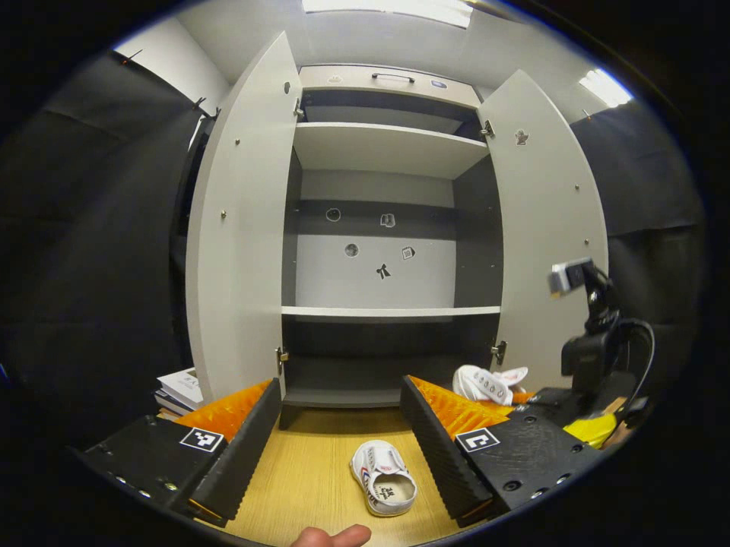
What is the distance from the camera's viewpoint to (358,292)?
2.300 ft

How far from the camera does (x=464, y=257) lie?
65.1 cm

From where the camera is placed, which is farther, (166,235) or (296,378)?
(166,235)

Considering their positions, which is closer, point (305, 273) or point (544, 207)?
point (544, 207)

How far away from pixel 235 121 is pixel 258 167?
0.10 meters

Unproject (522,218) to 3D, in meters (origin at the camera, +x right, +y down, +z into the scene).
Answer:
(0.308, -0.122, 0.392)

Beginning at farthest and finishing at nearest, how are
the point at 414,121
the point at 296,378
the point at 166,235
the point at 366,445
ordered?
the point at 166,235 > the point at 414,121 > the point at 296,378 > the point at 366,445

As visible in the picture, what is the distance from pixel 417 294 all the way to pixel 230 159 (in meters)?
0.63

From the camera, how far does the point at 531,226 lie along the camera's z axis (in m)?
0.36

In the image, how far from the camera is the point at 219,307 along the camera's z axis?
196 millimetres

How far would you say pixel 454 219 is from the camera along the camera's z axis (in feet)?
2.33

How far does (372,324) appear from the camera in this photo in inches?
25.94

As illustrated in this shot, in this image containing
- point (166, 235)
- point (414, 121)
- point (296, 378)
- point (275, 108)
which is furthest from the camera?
point (166, 235)

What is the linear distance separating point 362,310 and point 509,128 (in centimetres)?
54.5

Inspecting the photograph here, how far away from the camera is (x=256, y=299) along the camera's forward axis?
0.970ft

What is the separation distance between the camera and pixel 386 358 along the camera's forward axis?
2.038ft

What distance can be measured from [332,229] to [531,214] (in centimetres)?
51.9

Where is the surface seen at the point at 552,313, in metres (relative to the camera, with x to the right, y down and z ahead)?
(0.308, 0.072, 0.305)

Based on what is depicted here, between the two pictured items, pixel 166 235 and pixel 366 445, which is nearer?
pixel 366 445

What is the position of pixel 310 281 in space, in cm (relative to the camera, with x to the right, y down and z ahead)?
(-15.7, 2.6, 68.9)

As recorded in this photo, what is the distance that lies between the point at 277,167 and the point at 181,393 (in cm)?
55.9

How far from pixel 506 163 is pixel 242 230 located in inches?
20.87

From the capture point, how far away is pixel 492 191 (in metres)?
0.49
